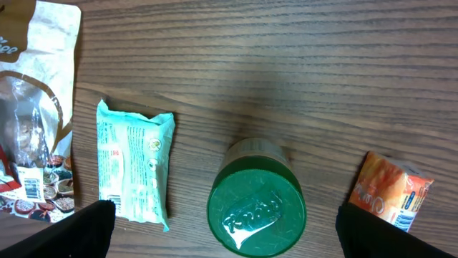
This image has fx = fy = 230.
**If the arm picks up the orange packet at (391, 187) and sets it down on the teal packet at (134, 137), is its sideways motion in the image leftward?**
yes

**If the orange packet at (391, 187) and the green-lidded jar at (256, 211) were packed in a box in reverse order from how the photo shows them, which side would the orange packet at (391, 187) be on, left or right?**
left

**If this image were shown on a transparent display and viewed from its front, is the teal packet at (134, 137) to the left or right of the green-lidded jar at (256, 211)?**
left

